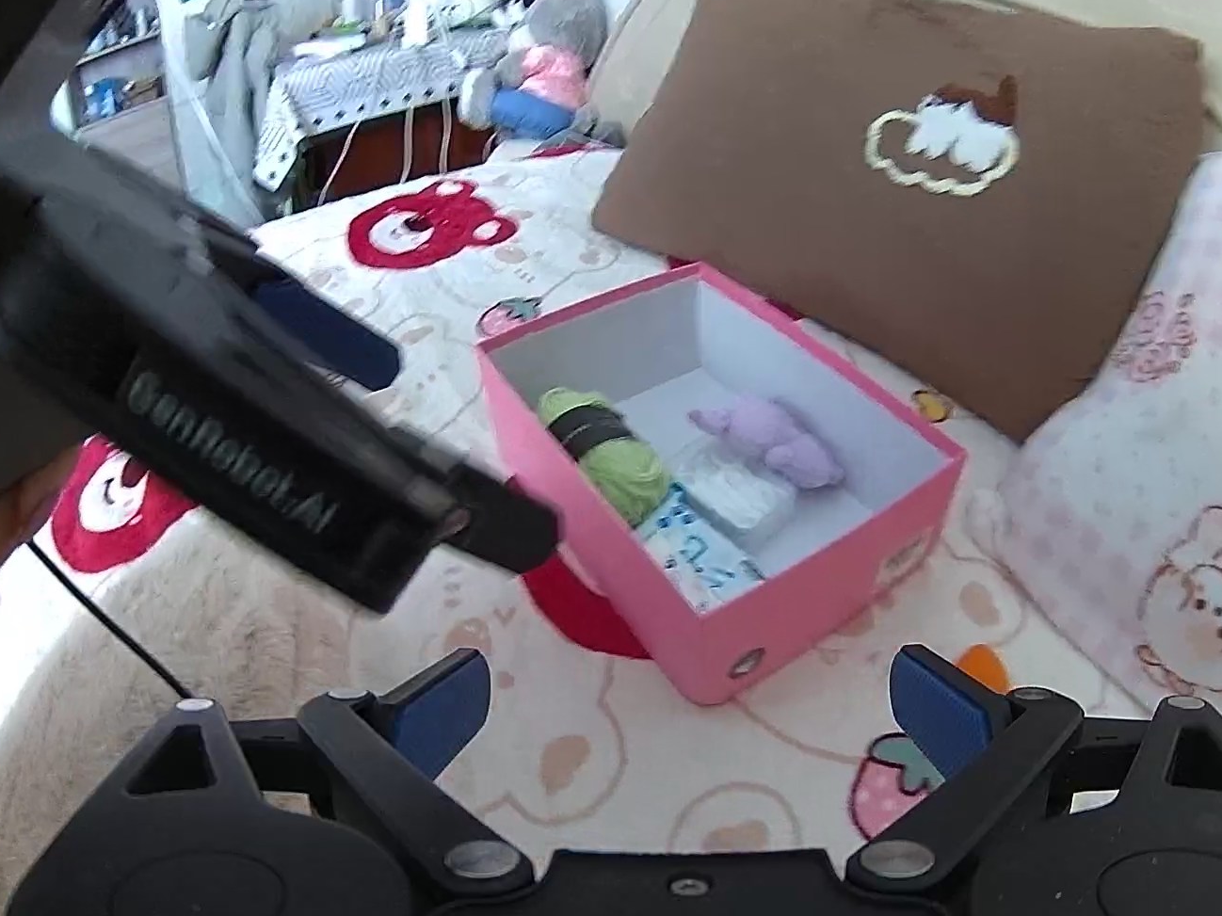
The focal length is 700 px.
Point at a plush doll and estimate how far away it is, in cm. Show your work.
Location: (755, 426)
Edges: (726, 408), (838, 482)
Apparent size = √((838 - 726)² + (482 - 408)²) = 134 px
True size ≈ 9.8 cm
Distance = focal length × true size / apparent size = 700 × 9.8 / 134 = 51.2 cm
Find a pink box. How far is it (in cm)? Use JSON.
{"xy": [667, 345], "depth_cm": 60.5}
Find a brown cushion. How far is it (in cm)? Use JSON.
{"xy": [781, 158], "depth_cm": 63.5}
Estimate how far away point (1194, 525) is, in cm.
36.9
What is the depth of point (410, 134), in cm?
125.4
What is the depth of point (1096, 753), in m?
0.08
